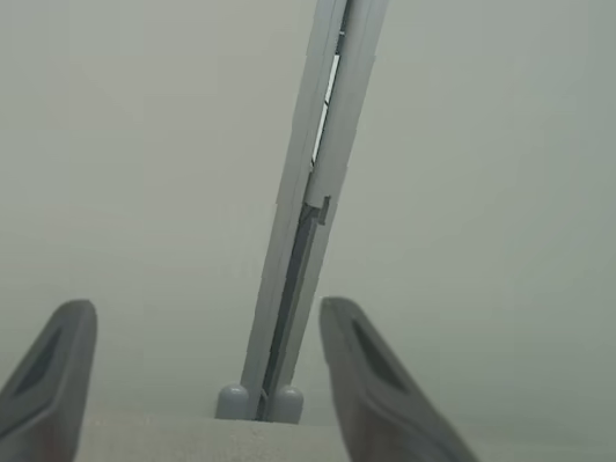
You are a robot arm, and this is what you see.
[INFO] viewer distance to point (159, 5) (cm): 58.6
[INFO] distance from point (574, 266) to point (159, 5) (cm): 60.5
[INFO] point (263, 27) observed depth (cm): 61.7
[INFO] point (4, 360) / point (555, 273) distance (cm): 71.4
[INFO] viewer distance to point (613, 315) (cm): 82.6
[INFO] spatial distance point (305, 66) to point (613, 315) (cm): 54.0
